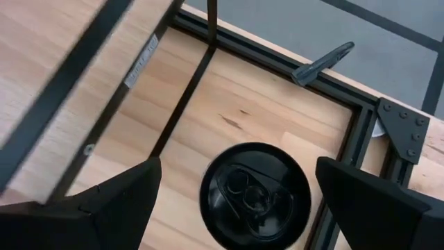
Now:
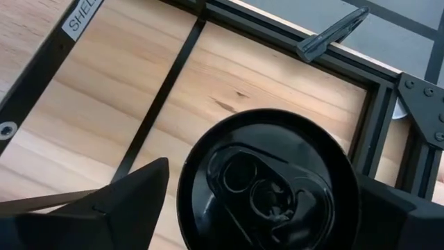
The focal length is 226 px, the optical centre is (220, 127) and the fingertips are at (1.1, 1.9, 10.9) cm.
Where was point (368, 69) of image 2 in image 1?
[352, 93]
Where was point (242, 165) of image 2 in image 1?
[239, 176]
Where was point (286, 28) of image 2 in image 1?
[283, 57]
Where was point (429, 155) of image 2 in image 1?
[402, 167]
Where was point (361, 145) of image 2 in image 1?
[344, 158]
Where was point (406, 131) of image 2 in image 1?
[385, 147]
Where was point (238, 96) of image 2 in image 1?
[241, 113]
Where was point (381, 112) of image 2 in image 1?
[362, 131]
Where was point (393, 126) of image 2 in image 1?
[373, 142]
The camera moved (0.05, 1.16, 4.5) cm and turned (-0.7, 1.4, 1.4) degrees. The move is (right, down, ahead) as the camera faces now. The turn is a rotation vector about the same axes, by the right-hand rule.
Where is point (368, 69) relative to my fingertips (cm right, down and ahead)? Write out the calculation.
In image 1: (352, 93)
Lens distortion: small
With the camera's turn undone = (352, 93) rotated by (0.7, -1.4, -1.4) degrees = (344, 88)
Shift in x = 344 - 368 = -24 px
Pixels from centre = 344 - 220 = 124 px
Depth = (focal length * move right - pixels from centre * move ahead) / shift = (226 * 0.05 - 124 * 4.5) / (-24) = (11.3 - 558) / (-24) = -546.7 / (-24) = 22.8 cm
Right of the camera: about 15.1 cm
Down from the camera: about -5.9 cm
Offset = (right, down, depth) - fingertips = (15.1, -5.9, 22.8) - (1.1, 1.9, 10.9) = (14.0, -7.8, 11.9) cm
Between the fingers? no
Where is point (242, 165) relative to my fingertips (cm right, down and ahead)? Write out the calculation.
In image 1: (239, 176)
Lens distortion: small
With the camera's turn undone = (239, 176) rotated by (0.7, -1.4, -1.4) degrees = (235, 173)
Shift in y = 173 - 165 = 8 px, too small to triangulate
Depth by eye: about 7.2 cm
Right of the camera = (x - centre x) * depth / focal length = (242 - 220) * 7.2 / 226 = 0.7 cm
Down from the camera = (y - centre y) * depth / focal length = (165 - 127) * 7.2 / 226 = 1.2 cm
Offset = (right, down, depth) - fingertips = (0.7, 1.2, 7.2) - (1.1, 1.9, 10.9) = (-0.4, -0.7, -3.7) cm
Between the fingers? no
